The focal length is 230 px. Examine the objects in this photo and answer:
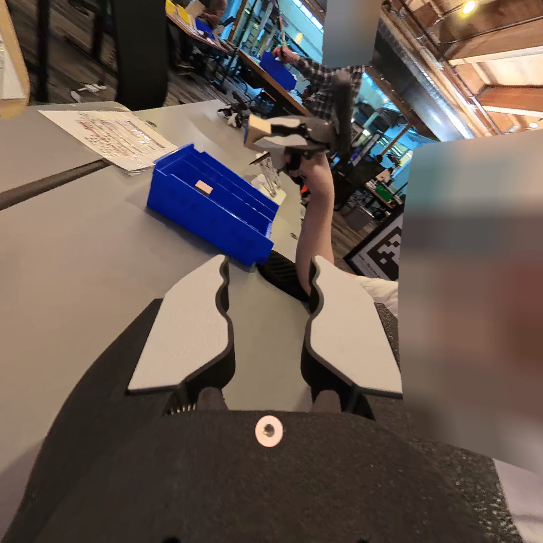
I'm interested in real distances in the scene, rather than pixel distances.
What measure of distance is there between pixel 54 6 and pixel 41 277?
4.540 meters

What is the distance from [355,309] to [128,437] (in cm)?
7.8

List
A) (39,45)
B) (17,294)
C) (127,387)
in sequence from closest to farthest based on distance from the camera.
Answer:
(127,387)
(17,294)
(39,45)

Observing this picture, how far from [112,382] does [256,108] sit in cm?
181.4

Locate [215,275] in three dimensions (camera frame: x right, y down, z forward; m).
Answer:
(-0.026, 0.002, 0.106)

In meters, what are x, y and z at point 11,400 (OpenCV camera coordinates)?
(-0.245, 0.122, 0.215)

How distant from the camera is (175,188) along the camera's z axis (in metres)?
0.449

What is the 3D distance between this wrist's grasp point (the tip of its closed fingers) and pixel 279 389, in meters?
0.332

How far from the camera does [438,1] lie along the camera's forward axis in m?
3.921

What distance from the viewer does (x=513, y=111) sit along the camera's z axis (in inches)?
157.10

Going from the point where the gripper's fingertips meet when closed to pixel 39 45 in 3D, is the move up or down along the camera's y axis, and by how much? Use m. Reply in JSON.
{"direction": "up", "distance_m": 0.627}

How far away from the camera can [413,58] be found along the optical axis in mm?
4455

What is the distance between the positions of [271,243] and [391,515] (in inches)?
18.84

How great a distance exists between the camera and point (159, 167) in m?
0.454

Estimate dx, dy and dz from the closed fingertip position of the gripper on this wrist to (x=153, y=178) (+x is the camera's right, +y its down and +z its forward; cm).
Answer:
(-22.7, -17.3, 29.7)

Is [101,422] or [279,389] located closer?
[101,422]

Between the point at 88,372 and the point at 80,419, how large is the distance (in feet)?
0.044

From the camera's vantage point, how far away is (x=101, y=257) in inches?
14.00

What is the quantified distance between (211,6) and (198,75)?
1174mm

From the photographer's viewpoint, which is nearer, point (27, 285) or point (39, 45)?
point (27, 285)

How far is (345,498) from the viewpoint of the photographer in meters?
0.041

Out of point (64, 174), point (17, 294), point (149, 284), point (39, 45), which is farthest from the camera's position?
point (39, 45)

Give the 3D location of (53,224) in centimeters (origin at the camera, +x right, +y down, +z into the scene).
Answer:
(-32.9, -7.1, 34.3)

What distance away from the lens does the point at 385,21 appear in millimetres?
4162

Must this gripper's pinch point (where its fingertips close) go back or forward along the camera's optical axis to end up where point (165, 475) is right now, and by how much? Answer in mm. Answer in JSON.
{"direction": "back", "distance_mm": 102}

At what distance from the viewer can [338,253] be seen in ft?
10.390

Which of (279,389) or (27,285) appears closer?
(27,285)
